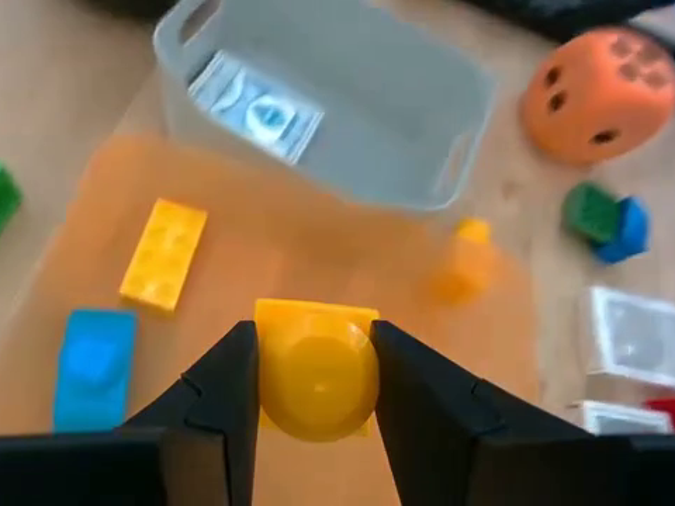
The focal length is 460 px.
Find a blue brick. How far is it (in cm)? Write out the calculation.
Pixel: (93, 368)
Endpoints: (59, 367), (131, 375)
Size in pixels = sqrt((131 - 59)^2 + (375 - 367)^2) = 72 px
Physical size ≈ 3.2 cm
Distance = focal length * physical size / size in pixels = 460 * 3.2 / 72 = 20.4 cm
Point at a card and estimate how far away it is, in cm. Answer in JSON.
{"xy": [262, 114], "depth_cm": 32.1}
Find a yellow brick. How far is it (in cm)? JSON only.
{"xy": [310, 378], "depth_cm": 9.3}
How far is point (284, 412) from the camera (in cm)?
9.3
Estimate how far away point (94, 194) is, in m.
0.29
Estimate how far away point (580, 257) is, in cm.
36.8
